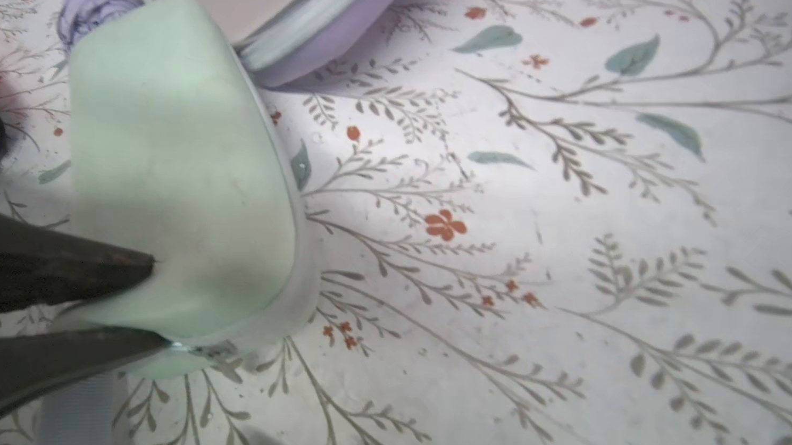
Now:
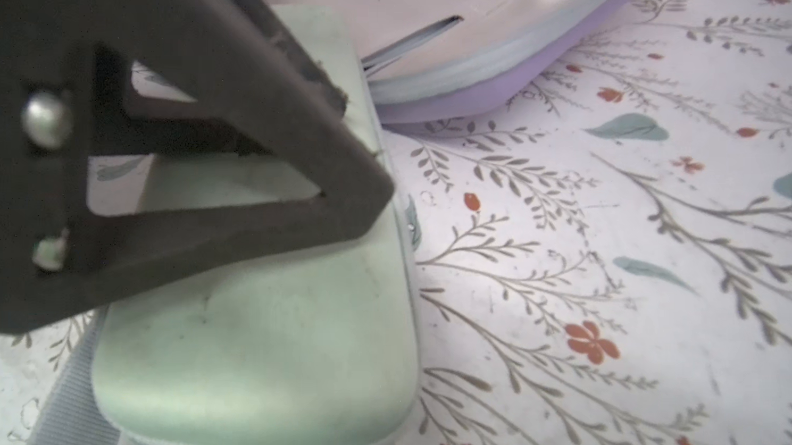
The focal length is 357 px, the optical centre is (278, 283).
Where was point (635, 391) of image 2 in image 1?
[476, 255]
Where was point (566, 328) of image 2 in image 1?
[426, 219]
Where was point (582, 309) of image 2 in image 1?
[439, 201]
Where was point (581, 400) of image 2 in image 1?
[434, 271]
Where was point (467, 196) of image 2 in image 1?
[350, 129]
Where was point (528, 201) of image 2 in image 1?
[400, 122]
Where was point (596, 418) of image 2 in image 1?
[445, 281]
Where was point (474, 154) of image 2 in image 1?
[356, 92]
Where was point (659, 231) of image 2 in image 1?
[507, 124]
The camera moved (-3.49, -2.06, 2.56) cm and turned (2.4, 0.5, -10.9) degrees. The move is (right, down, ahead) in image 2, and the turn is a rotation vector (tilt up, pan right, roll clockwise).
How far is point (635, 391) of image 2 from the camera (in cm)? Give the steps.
In image 1: (476, 255)
Lens distortion: small
With the camera's turn undone = (476, 255) rotated by (-2.4, -0.5, 10.9) degrees = (472, 307)
Parallax in x = 472 - 635 = -163 px
Pixels from centre = 472 - 278 = 194 px
Depth = (focal length * move right - pixels from centre * move ahead) / parallax = (357 * (-3.49) - 194 * 2.56) / (-163) = (-1245.93 - 496.64) / (-163) = -1742.57 / (-163) = 10.7 cm
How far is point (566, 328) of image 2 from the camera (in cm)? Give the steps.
In image 1: (426, 219)
Lens distortion: small
With the camera's turn undone = (426, 219) rotated by (-2.4, -0.5, 10.9) degrees = (430, 263)
Parallax in x = 430 - 566 = -136 px
Pixels from centre = 430 - 278 = 152 px
Depth = (focal length * move right - pixels from centre * move ahead) / parallax = (357 * (-3.49) - 152 * 2.56) / (-136) = (-1245.93 - 389.12) / (-136) = -1635.05 / (-136) = 12.0 cm
